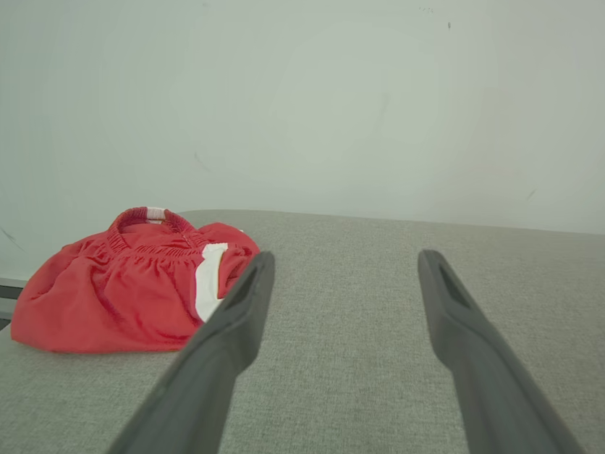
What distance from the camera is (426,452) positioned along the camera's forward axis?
0.180m

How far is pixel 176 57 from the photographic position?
591mm

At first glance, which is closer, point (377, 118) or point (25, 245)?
point (377, 118)

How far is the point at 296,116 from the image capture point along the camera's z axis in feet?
1.932

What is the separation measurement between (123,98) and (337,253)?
0.491m

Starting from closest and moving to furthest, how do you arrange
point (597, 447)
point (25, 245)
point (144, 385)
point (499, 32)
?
point (597, 447) < point (144, 385) < point (499, 32) < point (25, 245)

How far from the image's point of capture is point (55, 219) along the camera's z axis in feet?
2.469

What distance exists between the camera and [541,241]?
1.275 feet

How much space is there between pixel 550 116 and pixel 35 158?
90.4cm

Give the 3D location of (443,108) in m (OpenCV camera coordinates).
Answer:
(0.222, -0.186, 0.540)

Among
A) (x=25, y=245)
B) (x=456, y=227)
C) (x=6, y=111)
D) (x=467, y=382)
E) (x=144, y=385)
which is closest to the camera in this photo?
(x=467, y=382)

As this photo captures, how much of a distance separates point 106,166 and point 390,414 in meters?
0.674

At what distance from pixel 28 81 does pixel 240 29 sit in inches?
15.38

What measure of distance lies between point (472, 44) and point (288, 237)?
0.396 m

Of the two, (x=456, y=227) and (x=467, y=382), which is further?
(x=456, y=227)

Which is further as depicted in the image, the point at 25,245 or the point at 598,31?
the point at 25,245

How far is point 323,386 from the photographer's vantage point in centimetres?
22.2

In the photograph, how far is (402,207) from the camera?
612 mm

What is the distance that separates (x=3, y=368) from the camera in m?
0.265

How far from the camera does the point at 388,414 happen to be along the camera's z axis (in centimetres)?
20.1

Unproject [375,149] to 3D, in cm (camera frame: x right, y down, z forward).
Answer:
(12.3, -12.9, 58.4)

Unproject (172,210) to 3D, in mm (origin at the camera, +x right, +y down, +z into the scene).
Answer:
(-243, -30, 696)

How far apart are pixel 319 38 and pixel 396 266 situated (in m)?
0.386
